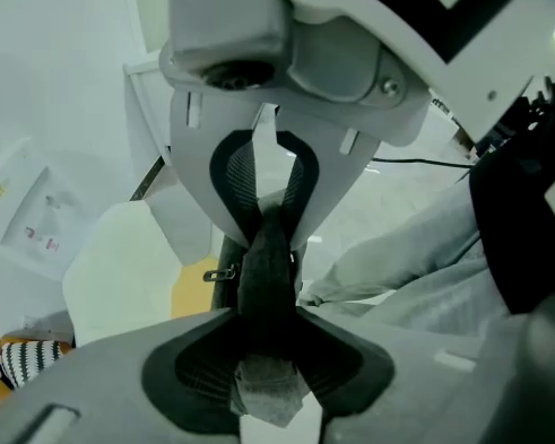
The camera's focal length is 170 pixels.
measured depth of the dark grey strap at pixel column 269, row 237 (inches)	3.8
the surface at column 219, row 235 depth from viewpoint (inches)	29.1
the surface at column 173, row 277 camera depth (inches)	24.8
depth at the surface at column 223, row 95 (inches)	2.5
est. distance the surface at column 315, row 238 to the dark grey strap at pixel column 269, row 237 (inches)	39.4
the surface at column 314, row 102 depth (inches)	2.5
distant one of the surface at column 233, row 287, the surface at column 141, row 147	surface at column 141, row 147
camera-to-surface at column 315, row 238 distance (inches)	41.8
